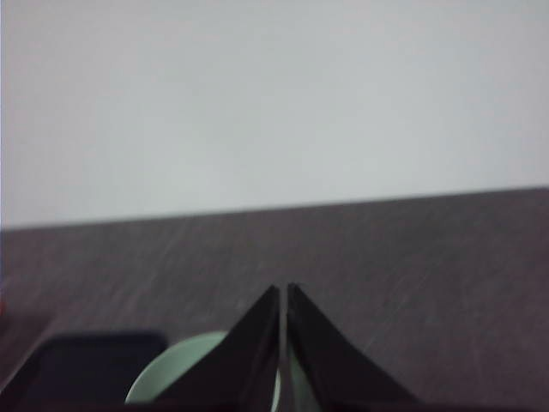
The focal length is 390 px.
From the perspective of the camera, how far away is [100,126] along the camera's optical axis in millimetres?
707

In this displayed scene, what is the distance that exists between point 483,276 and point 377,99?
1.059 ft

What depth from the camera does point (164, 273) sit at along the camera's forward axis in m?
0.610

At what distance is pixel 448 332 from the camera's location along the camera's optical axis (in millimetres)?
442

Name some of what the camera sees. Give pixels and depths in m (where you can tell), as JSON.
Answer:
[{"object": "tray", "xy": [87, 365], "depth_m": 0.452}, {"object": "bowl", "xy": [176, 373]}]

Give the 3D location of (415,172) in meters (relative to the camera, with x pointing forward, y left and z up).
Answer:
(0.712, -0.245, 0.058)

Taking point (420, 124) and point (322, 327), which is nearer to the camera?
point (322, 327)

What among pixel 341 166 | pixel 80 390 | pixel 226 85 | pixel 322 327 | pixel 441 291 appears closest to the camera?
pixel 322 327

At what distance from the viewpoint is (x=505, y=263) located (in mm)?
539

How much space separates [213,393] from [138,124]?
27.60 inches

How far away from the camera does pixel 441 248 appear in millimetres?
588

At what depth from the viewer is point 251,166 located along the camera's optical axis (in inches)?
28.56

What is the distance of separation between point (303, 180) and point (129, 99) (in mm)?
339

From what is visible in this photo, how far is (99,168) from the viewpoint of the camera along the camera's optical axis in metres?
0.748

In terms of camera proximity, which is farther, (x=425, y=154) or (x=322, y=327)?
(x=425, y=154)

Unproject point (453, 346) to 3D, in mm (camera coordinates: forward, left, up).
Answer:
(424, -186, -154)

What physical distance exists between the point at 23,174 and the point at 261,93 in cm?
49.8

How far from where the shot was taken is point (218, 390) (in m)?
0.070
